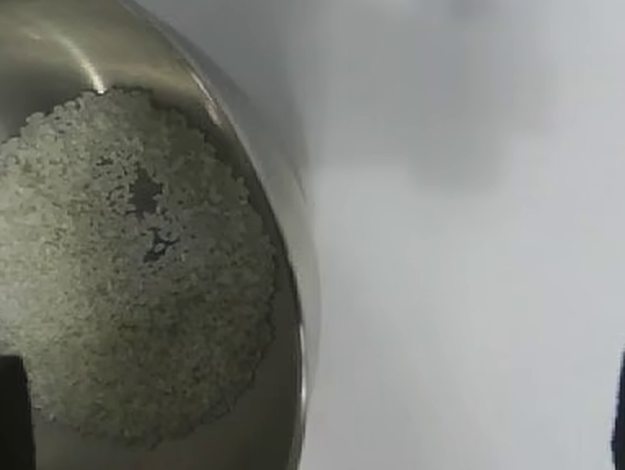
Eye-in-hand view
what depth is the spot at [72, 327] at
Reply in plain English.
Looks like 12 in.
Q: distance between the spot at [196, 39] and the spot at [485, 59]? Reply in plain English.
I get 4 in.
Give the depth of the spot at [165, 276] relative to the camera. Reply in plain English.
It's 12 in away.
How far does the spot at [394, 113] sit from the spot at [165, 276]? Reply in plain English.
4 in or so.
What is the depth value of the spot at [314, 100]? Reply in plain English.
It's roughly 11 in from the lens.
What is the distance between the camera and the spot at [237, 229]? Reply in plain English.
I'd say 11 in.
